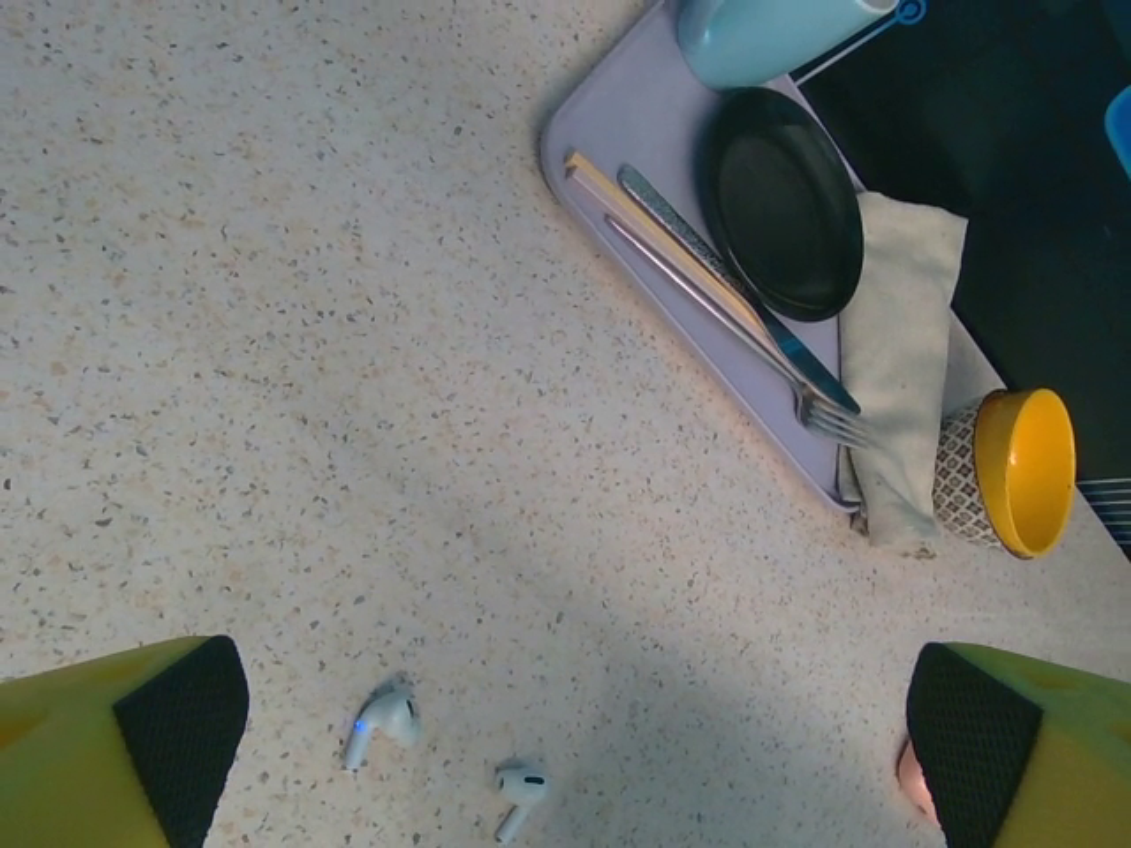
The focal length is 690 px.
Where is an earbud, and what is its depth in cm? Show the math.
Position in the image: (391, 714)
Endpoints: (349, 740), (416, 712)
Apparent size = sqrt((416 - 349)**2 + (740 - 712)**2) = 73 px
True size ~ 2.6 cm
Distance = focal length * true size / apparent size = 690 * 2.6 / 73 = 24.6 cm
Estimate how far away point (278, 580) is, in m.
0.254
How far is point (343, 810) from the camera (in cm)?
25.6
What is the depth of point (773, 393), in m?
0.422
